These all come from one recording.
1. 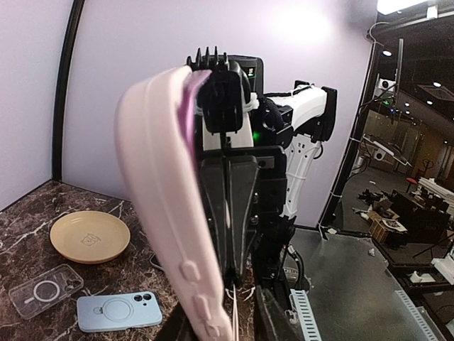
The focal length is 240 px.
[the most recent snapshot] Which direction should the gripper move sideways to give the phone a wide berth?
Right
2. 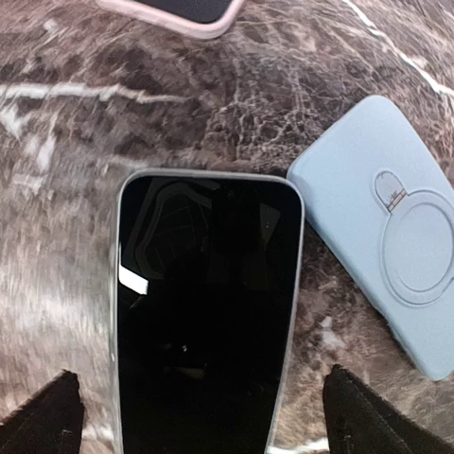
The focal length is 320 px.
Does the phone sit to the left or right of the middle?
Right
